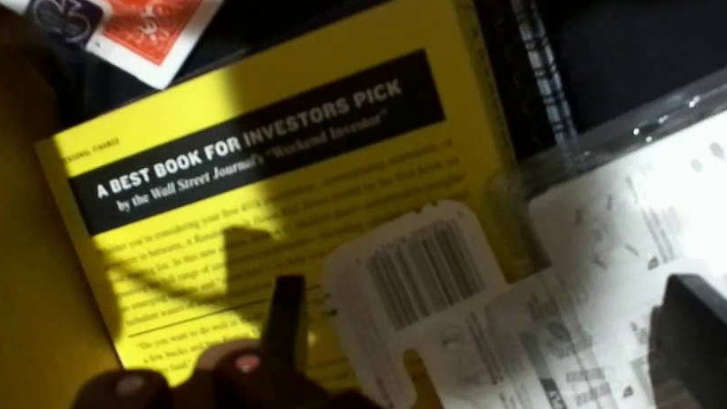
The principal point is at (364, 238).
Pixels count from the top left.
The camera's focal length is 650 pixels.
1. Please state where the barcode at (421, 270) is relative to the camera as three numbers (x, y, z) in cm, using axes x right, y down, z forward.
[1.6, 1.0, 18.6]
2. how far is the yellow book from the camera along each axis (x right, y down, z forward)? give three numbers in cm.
[-4.0, -1.8, 19.5]
